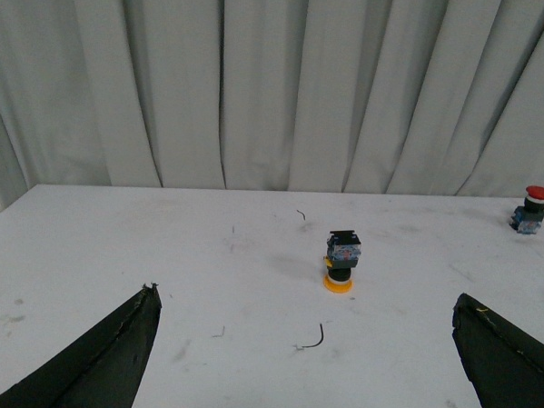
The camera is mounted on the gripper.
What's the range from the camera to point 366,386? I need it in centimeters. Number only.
35.6
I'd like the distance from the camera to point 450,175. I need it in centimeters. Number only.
68.6
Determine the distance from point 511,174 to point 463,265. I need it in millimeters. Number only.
270
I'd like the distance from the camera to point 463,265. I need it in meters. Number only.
0.532
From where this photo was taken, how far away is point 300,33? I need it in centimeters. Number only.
54.5
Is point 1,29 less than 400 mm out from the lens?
Nope
